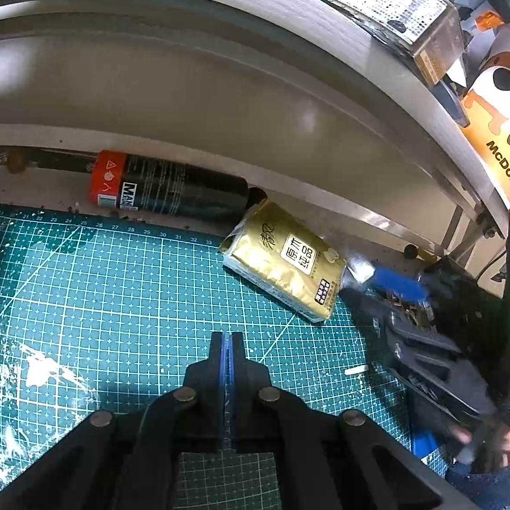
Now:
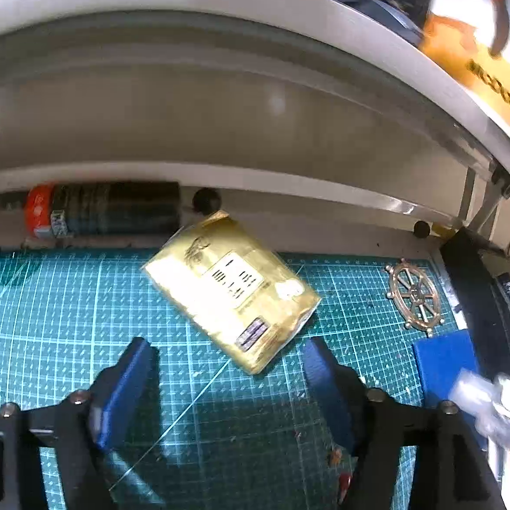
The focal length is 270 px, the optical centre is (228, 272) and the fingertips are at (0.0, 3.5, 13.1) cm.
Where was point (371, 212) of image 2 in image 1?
[372, 229]
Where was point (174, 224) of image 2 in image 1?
[235, 214]
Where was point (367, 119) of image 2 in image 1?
[378, 147]
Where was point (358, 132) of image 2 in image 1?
[365, 156]
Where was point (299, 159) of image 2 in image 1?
[310, 169]
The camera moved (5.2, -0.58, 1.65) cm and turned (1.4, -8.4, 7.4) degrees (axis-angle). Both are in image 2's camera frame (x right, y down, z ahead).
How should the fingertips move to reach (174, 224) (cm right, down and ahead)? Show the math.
In image 1: (235, 214)
Lens distortion: small
Corrected for the turn = (235, 214) rotated by (-1.4, 8.4, -7.4) degrees = (268, 217)
Parallax in x = 268 − 174 = 94 px
Pixels from centre = 268 − 228 = 40 px
Depth = (focal length × move right − pixels from centre × move ahead) / parallax = (270 × 5.2 − 40 × 1.65) / 94 = (1404 − 66) / 94 = 1338 / 94 = 14.2 cm
Right of the camera = (x − centre x) × depth / focal length = (174 − 228) × 14.2 / 270 = -2.8 cm
Down from the camera = (y − centre y) × depth / focal length = (224 − 272) × 14.2 / 270 = -2.5 cm
From the fingertips = (right, down, depth) − fingertips = (-2.8, -2.5, 14.2) − (0.0, 3.5, 13.1) = (-2.8, -6.0, 1.1) cm
Between the fingers? no
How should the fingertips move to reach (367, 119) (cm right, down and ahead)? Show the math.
In image 1: (378, 147)
Lens distortion: too large to triangulate
Depth ≈ 17.8 cm
Right of the camera ≈ 11.7 cm
Down from the camera ≈ -12.9 cm
From the fingertips = (right, down, depth) − fingertips = (11.7, -12.9, 17.8) − (0.0, 3.5, 13.1) = (11.7, -16.4, 4.7) cm
Between the fingers? no
